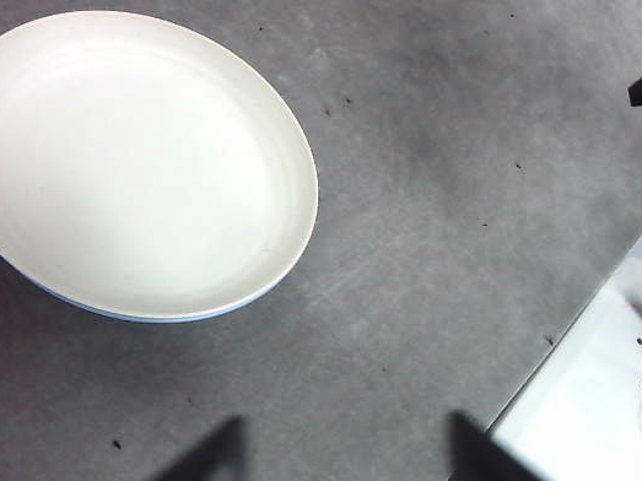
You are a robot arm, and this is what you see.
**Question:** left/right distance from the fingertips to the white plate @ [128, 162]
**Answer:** 13.5 cm left

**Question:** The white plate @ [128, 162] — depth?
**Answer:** roughly 34.0 cm

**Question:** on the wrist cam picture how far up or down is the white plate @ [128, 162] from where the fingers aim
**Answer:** 2.7 cm up

